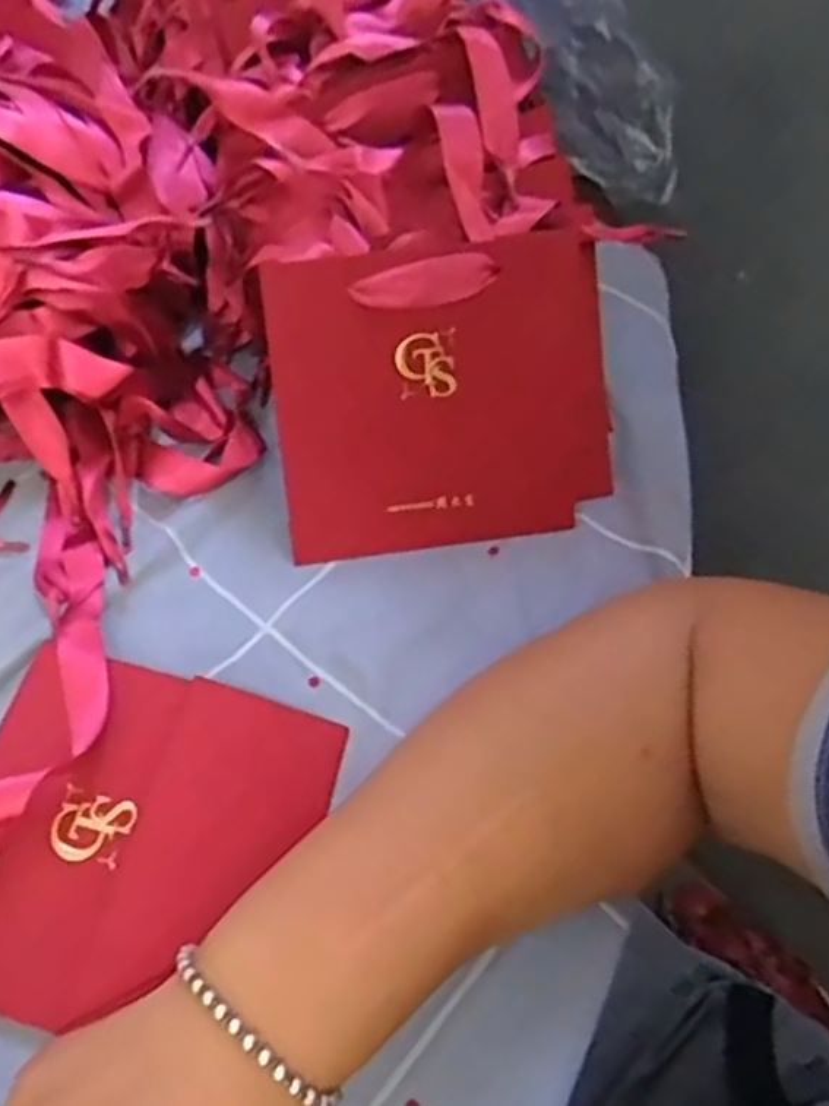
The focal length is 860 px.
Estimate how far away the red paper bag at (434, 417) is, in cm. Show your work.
Edge pixels: (276, 417), (605, 379)
Actual size ~ 15.6 cm
Apparent size = sqrt((605 - 276)**2 + (417 - 379)**2) = 331 px
Depth = focal length * actual size / apparent size = 860 * 15.6 / 331 = 40.5 cm
